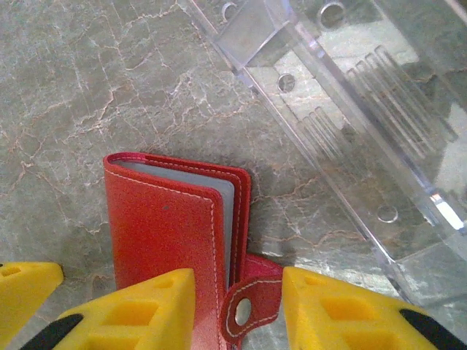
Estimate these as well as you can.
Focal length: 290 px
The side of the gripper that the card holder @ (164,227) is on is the left.
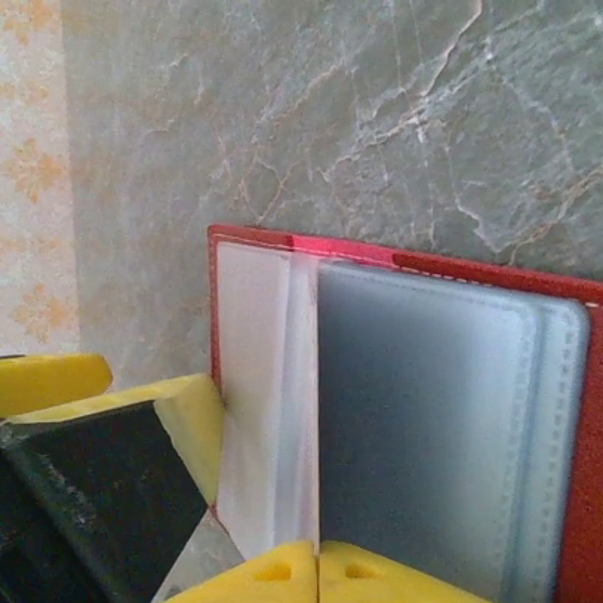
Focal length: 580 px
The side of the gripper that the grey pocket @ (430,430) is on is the right.
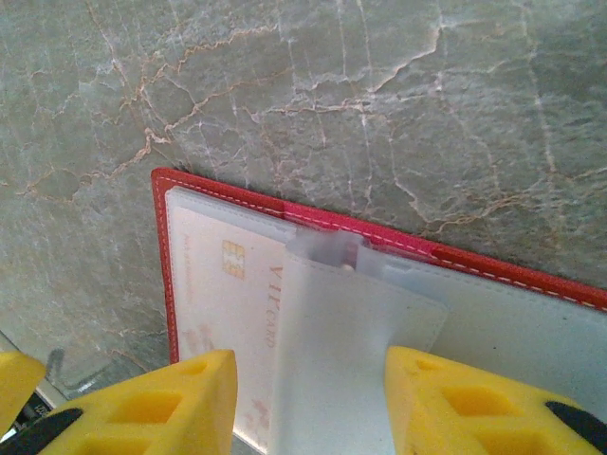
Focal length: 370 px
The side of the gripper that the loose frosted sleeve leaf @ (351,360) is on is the right.
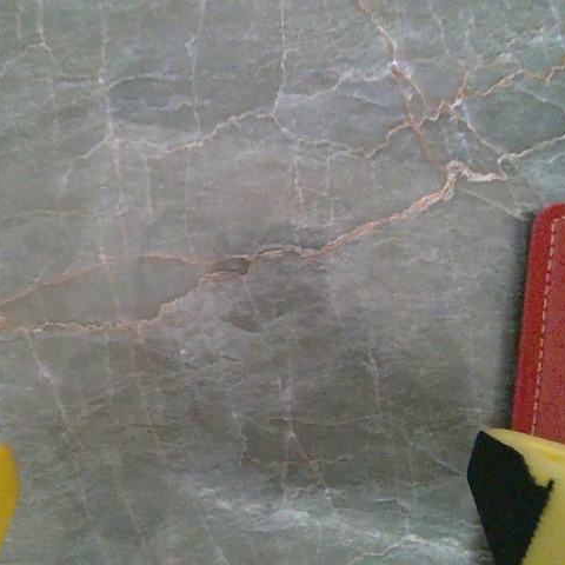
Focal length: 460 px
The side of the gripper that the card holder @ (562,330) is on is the right.
